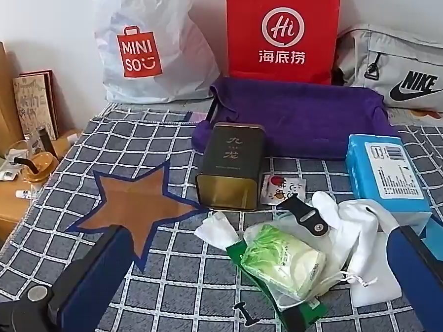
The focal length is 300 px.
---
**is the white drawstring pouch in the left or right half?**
Right

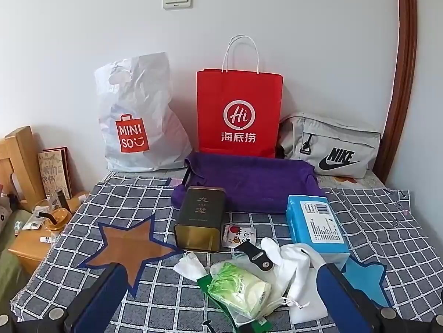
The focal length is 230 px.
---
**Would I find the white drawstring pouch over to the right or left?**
Right

